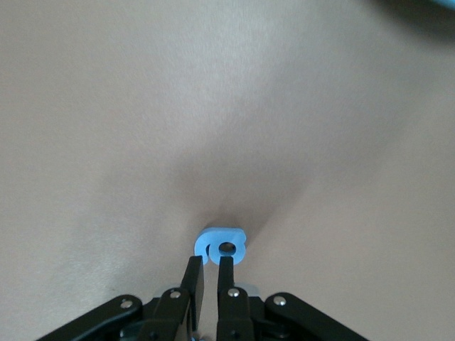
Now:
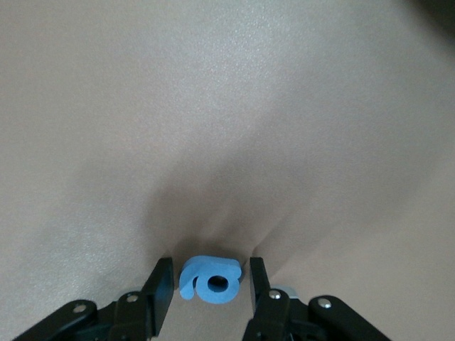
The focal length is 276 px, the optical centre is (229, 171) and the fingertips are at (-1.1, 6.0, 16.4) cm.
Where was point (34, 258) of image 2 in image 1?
[72, 243]
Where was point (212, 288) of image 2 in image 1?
[223, 253]
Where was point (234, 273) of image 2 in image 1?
[241, 239]
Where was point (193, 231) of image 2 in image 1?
[204, 209]
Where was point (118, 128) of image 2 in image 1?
[131, 127]
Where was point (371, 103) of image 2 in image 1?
[342, 84]
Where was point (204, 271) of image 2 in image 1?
[214, 239]
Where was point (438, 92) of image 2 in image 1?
[399, 68]
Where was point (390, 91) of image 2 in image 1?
[358, 72]
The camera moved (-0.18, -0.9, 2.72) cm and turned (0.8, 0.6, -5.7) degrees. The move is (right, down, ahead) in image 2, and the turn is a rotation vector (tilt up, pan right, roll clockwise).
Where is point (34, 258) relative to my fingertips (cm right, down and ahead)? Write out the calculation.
Match in image 1: (72, 243)
Lens distortion: small
Without the rotation = (72, 243) rotated by (-0.8, -0.6, 5.7) degrees = (61, 231)
Shift in x = 61 − 34 = 27 px
Pixels from centre = 61 − 229 = -168 px
Depth = (focal length × move right − pixels from centre × move ahead) ÷ shift = (276 × (-0.18) − (-168) × 2.72) ÷ 27 = (-49.68 − (-456.96)) ÷ 27 = 407.28 ÷ 27 = 15.1 cm
Right of the camera = (x − centre x) × depth ÷ focal length = (34 − 229) × 15.1 ÷ 276 = -10.7 cm
Down from the camera = (y − centre y) × depth ÷ focal length = (258 − 171) × 15.1 ÷ 276 = 4.8 cm
Offset = (right, down, depth) − fingertips = (-10.7, 4.8, 15.1) − (-1.1, 6.0, 16.4) = (-9.6, -1.2, -1.3) cm
Between the fingers? no
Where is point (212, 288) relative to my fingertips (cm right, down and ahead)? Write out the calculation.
Match in image 1: (223, 253)
Lens distortion: small
Without the rotation = (223, 253) rotated by (-0.8, -0.6, 5.7) degrees = (212, 256)
Shift in y = 256 − 288 = -32 px
Pixels from centre = 256 − 171 = 85 px
Depth = (focal length × move down − pixels from centre × move ahead) ÷ shift = (276 × (-0.9) − 85 × 2.72) ÷ (-32) = (-248.4 − 231.2) ÷ (-32) = -479.6 ÷ (-32) = 15.0 cm
Right of the camera = (x − centre x) × depth ÷ focal length = (212 − 229) × 15.0 ÷ 276 = -0.9 cm
Down from the camera = (y − centre y) × depth ÷ focal length = (288 − 171) × 15.0 ÷ 276 = 6.4 cm
Offset = (right, down, depth) − fingertips = (-0.9, 6.4, 15.0) − (-1.1, 6.0, 16.4) = (0.2, 0.4, -1.4) cm
Between the fingers? yes
